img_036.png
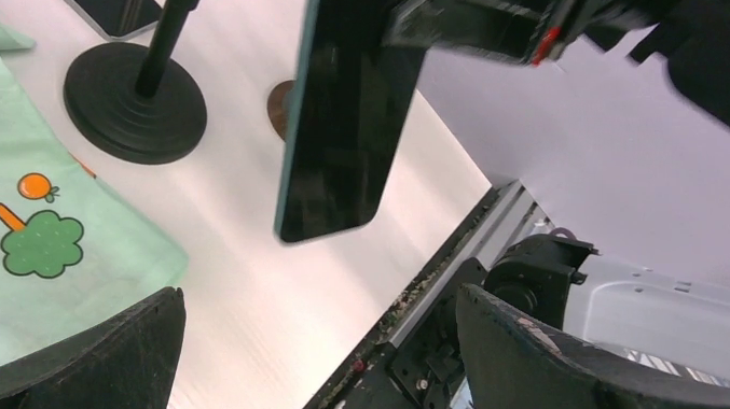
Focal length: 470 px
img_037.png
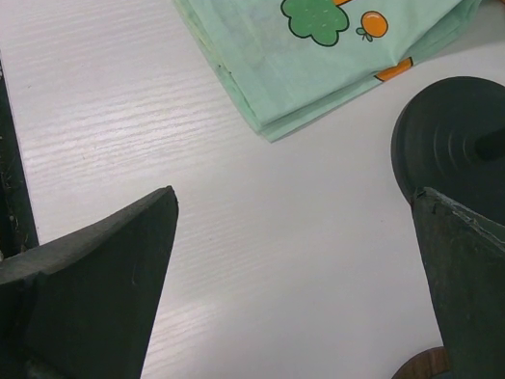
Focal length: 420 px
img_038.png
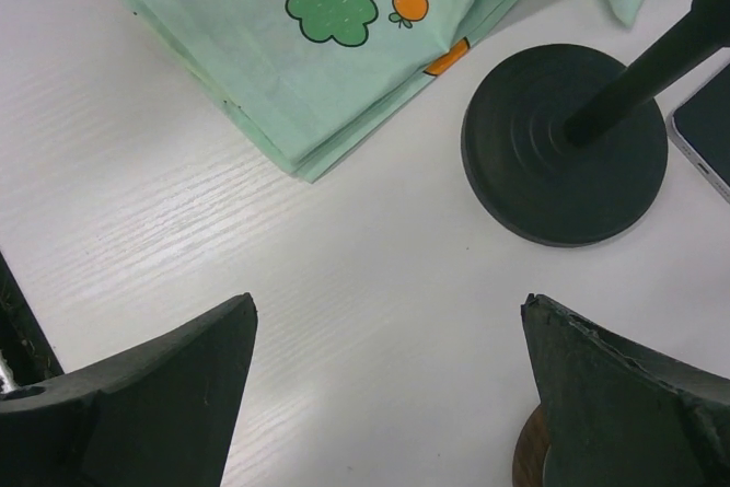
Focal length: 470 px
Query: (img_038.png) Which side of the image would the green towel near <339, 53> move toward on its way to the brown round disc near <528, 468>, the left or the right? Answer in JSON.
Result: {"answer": "right"}
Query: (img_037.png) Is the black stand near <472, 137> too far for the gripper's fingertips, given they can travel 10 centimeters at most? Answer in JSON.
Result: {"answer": true}
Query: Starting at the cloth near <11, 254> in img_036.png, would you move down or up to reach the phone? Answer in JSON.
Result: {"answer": "up"}
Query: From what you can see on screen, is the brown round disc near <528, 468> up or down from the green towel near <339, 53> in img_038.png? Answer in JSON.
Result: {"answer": "down"}
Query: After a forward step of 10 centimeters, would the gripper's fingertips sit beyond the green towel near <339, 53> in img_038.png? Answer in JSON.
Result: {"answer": false}
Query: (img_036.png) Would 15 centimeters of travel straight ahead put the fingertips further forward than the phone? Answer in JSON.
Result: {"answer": true}
